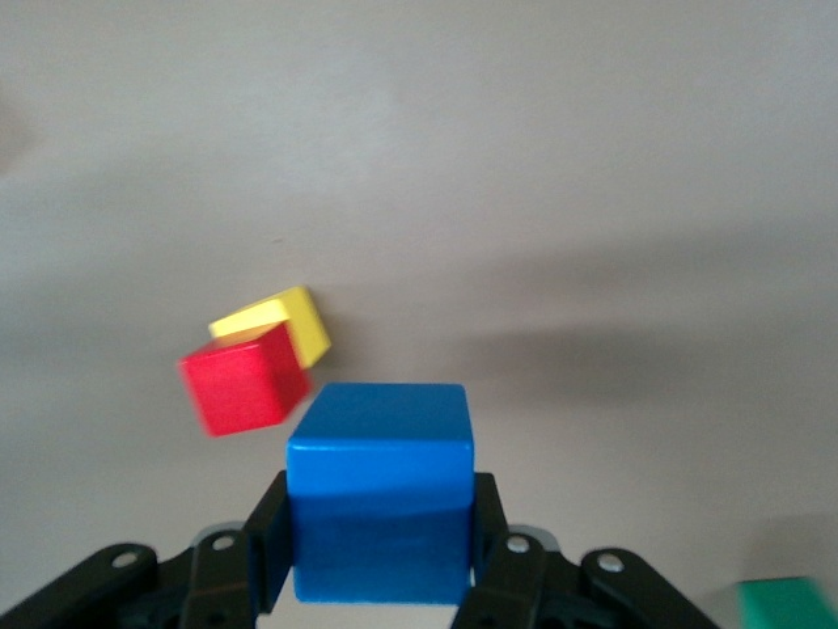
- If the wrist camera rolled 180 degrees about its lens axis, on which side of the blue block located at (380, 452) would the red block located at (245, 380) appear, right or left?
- right
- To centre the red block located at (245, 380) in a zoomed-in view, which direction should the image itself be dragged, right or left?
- right
